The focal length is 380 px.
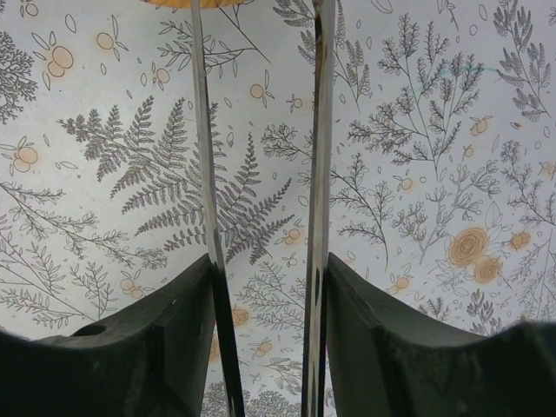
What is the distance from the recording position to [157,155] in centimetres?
23.2

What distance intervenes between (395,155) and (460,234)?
0.10 metres

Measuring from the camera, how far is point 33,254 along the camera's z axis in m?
0.24

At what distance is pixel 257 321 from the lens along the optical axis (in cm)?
30.6

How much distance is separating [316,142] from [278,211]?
5.5 cm

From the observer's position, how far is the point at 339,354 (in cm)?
10.4

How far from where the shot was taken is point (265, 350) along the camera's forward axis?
0.32m

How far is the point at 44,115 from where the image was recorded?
8.18 inches

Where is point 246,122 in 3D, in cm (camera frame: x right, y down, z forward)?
(-2.0, -5.5, 23.8)

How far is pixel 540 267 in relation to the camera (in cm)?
36.7

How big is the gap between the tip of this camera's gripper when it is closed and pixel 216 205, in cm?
11.6

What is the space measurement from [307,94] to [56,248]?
0.19m

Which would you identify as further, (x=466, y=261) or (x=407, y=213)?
(x=466, y=261)

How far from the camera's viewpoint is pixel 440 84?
26.1cm

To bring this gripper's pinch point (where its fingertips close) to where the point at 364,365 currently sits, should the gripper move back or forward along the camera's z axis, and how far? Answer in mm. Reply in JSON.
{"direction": "back", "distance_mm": 74}

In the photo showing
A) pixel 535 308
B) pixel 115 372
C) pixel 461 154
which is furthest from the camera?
pixel 535 308

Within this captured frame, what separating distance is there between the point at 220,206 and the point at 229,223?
0.01 meters

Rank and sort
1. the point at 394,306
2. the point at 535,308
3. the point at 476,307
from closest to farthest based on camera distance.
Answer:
the point at 394,306
the point at 476,307
the point at 535,308

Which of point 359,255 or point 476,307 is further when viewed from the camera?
point 476,307

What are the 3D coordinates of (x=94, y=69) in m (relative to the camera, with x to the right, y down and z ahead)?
(-0.102, -0.077, 0.205)

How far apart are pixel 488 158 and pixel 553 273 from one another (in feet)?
0.56

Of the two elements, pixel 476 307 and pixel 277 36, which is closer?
pixel 277 36

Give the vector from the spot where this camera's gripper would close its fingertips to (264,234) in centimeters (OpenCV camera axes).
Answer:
(-0.6, -0.1, 12.5)

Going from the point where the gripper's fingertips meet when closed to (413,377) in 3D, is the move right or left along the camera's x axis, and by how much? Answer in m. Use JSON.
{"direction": "right", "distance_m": 0.023}

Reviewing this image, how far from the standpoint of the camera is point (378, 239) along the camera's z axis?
303 mm

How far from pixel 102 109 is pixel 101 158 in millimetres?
29

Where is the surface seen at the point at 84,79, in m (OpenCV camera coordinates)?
(-0.107, -0.072, 0.206)
